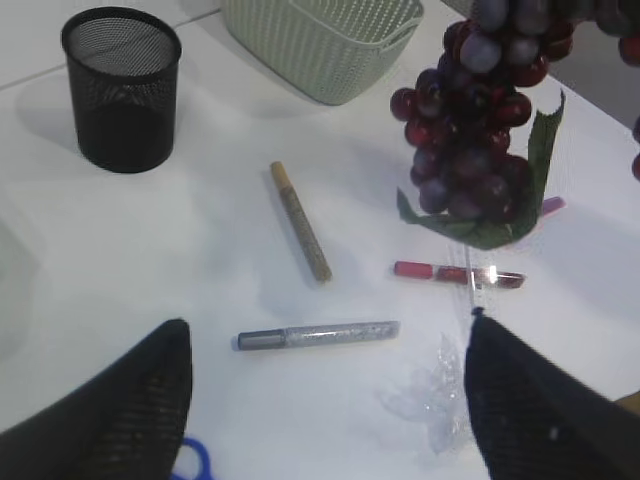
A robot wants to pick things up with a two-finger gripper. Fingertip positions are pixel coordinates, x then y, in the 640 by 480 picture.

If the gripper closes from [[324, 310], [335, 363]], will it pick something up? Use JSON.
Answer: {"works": true}

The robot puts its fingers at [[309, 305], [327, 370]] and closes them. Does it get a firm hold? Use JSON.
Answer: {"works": true}

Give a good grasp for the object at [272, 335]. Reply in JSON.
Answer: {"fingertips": [[316, 316], [325, 358]]}

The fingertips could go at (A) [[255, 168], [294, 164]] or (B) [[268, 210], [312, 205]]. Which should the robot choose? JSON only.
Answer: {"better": "B", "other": "off_balance"}

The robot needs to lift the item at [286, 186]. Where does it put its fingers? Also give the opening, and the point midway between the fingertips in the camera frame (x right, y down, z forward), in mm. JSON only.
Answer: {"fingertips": [[279, 224], [313, 218]], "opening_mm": 34, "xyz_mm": [-22, -2, 441]}

